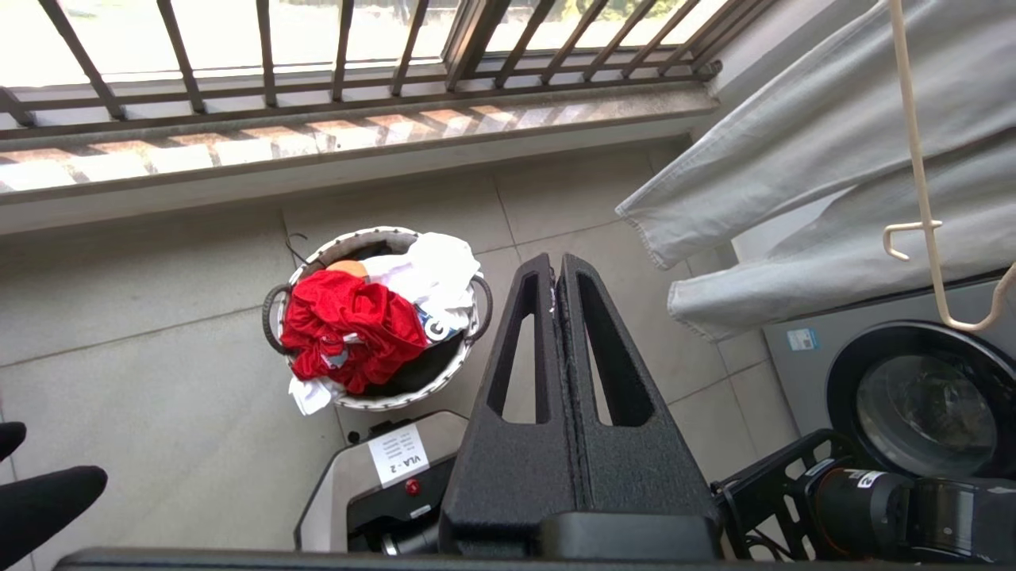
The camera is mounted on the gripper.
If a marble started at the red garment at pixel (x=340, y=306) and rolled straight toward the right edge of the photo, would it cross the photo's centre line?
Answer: yes
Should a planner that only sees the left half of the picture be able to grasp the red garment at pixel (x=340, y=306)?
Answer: yes
